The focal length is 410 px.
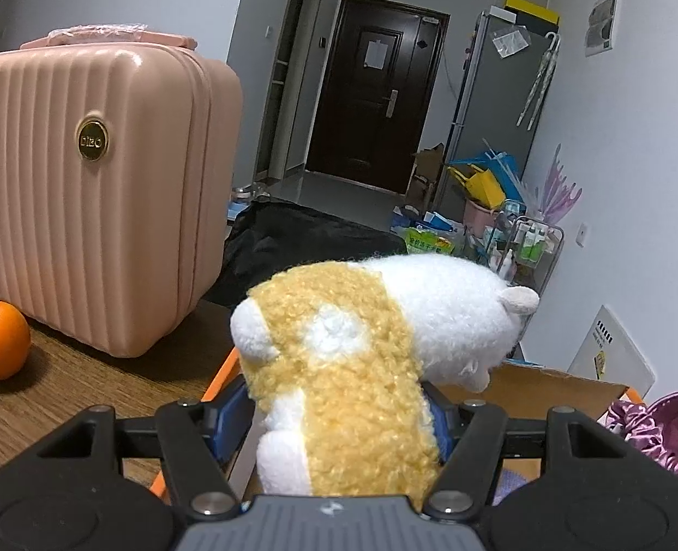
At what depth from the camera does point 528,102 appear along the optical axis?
233.1 cm

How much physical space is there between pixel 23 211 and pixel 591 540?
1.140 feet

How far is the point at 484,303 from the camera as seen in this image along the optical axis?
0.14 meters

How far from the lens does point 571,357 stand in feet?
4.22

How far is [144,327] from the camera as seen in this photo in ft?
0.88

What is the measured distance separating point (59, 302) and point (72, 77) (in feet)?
0.56

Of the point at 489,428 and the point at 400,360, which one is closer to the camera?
the point at 489,428

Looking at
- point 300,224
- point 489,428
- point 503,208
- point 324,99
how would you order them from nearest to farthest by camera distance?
1. point 489,428
2. point 300,224
3. point 503,208
4. point 324,99

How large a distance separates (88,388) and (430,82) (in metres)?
4.45

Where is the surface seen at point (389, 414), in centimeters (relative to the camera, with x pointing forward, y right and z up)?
(10.4, 1.4, -3.7)

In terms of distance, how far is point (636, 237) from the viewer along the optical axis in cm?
104.4

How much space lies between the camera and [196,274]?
317 millimetres

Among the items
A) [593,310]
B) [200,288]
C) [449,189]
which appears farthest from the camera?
[449,189]

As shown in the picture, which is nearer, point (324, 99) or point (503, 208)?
point (503, 208)

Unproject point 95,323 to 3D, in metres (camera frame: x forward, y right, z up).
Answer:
(0.262, -0.180, -0.035)

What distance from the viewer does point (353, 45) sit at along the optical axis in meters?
3.94

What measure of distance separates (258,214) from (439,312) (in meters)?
1.02

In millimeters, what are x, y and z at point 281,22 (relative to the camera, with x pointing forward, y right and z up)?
(2701, -439, 1962)

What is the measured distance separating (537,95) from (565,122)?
0.57m

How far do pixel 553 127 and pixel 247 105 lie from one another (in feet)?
6.76

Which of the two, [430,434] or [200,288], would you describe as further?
[200,288]

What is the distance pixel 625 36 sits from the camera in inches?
46.38

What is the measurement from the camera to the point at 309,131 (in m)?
4.38
